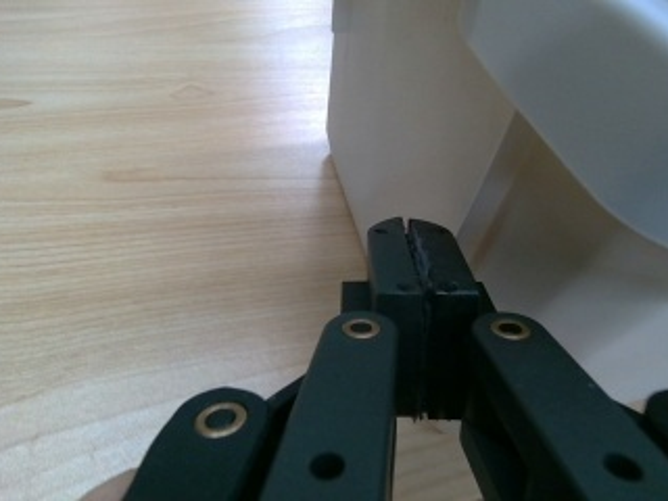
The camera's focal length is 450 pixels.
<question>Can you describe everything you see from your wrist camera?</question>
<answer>A black two-fingered gripper with brass-coloured rings at its joints reaches in from the bottom of the view. Beneath it is a light wood-grain surface, and on the right stands a pale, whitish object with flat panels and a rounded edge. A small bit of what may be skin shows at the bottom left edge.</answer>
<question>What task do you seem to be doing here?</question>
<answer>I seem to be reaching toward the pale, panelled object on the right, though the exact task isn't clear.</answer>
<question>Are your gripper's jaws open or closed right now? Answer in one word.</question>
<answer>Closed</answer>
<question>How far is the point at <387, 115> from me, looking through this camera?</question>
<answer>Around 15.0 cm</answer>
